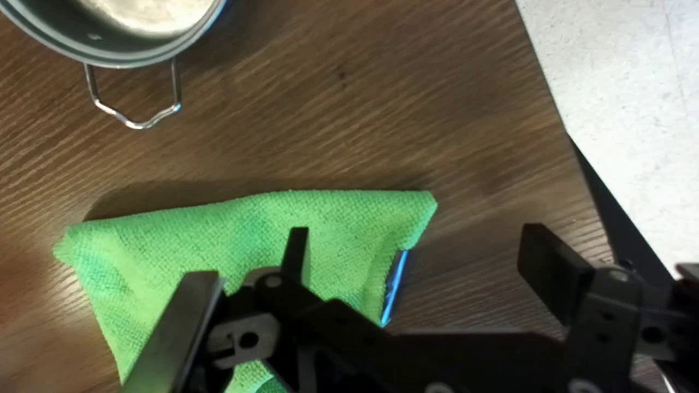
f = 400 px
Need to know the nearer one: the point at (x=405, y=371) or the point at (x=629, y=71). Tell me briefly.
The point at (x=405, y=371).
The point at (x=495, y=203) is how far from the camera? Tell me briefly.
Looks like 7.1 inches.
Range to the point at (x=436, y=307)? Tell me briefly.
The point at (x=436, y=307) sits about 8.2 inches away.
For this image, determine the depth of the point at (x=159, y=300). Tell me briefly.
7.8 inches, roughly.
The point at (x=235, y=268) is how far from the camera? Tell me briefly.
Somewhere near 7.4 inches.
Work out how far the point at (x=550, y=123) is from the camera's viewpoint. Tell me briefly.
It's 6.4 inches away.
